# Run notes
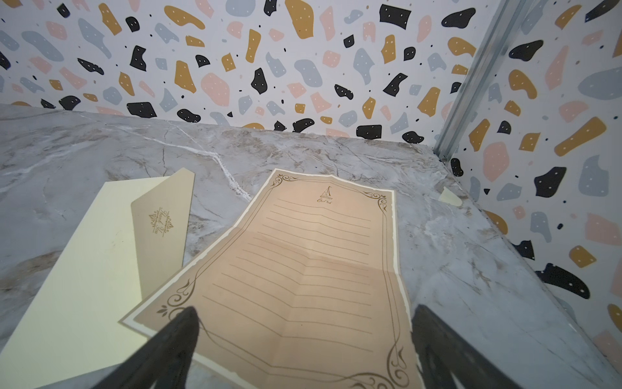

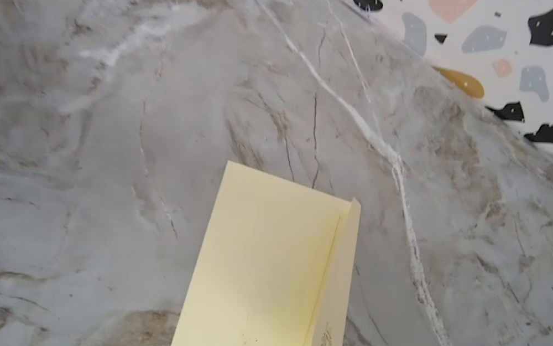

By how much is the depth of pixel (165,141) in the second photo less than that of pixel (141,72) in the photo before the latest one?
155 mm

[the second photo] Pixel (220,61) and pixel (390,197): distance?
176 mm

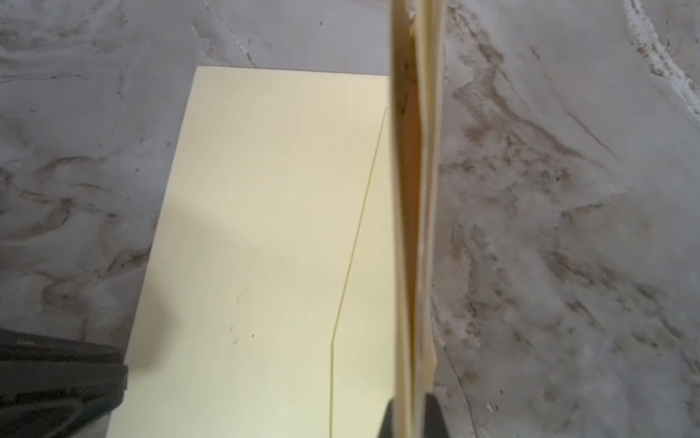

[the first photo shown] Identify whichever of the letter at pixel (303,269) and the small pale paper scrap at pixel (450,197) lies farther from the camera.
the small pale paper scrap

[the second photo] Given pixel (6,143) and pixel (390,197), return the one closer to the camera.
pixel (6,143)

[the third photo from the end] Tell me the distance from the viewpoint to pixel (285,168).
355 mm

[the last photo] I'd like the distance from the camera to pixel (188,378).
188 mm

